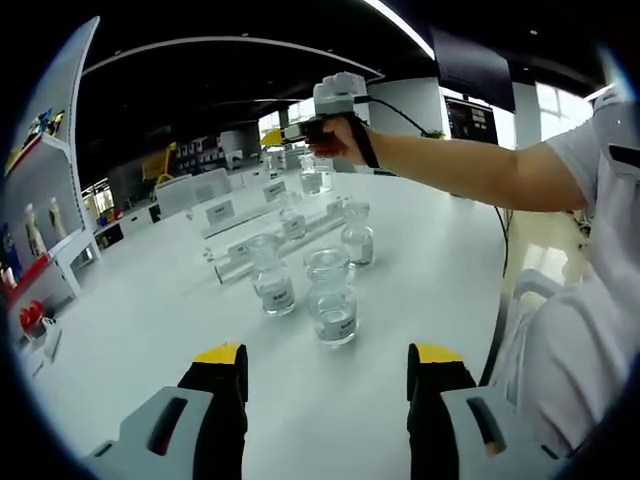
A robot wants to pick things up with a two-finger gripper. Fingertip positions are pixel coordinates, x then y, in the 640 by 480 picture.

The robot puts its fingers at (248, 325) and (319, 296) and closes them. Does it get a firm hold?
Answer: No

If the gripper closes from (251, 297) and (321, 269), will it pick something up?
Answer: No

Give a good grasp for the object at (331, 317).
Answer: [[296, 292], [363, 283]]

